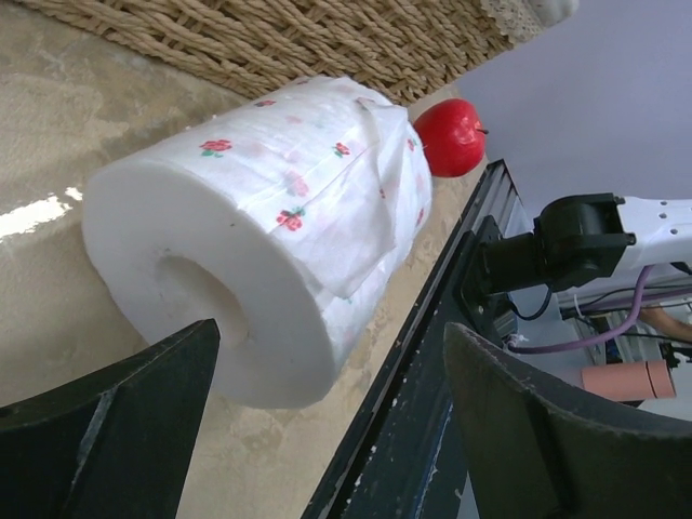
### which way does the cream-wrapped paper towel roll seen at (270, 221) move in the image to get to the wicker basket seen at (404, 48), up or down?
Up.

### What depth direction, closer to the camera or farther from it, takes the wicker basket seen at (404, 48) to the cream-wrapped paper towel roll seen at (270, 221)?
Closer.

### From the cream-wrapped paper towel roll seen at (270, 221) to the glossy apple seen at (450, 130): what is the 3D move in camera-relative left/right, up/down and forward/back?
Right: 11.9 cm, up: 11.8 cm, forward: 29.0 cm.

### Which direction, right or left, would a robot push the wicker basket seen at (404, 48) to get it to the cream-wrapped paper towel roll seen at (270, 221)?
Left.

